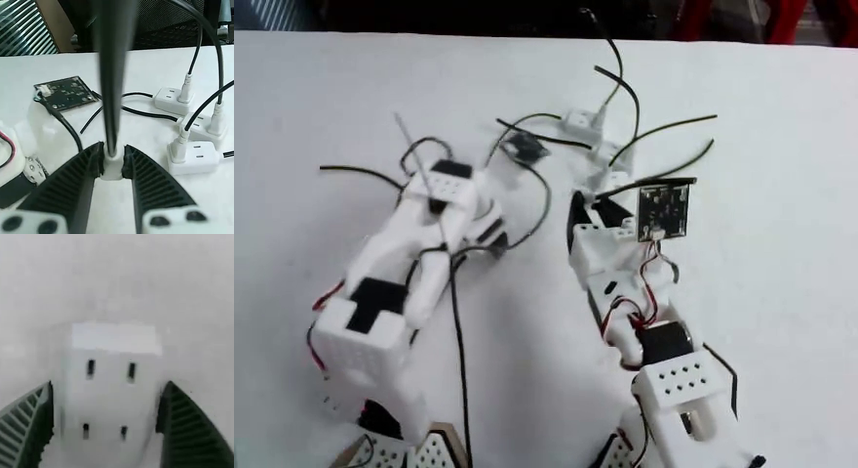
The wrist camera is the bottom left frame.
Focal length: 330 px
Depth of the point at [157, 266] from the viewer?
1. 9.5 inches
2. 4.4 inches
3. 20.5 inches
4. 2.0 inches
2
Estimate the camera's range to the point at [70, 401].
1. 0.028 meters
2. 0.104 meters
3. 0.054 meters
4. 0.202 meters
2
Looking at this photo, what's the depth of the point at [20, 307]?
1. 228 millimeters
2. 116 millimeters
2
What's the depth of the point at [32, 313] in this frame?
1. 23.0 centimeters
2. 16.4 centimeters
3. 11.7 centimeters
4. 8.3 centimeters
3
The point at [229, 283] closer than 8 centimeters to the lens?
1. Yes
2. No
2
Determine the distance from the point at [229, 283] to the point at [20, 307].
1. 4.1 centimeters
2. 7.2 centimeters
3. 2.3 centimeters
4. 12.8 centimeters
2
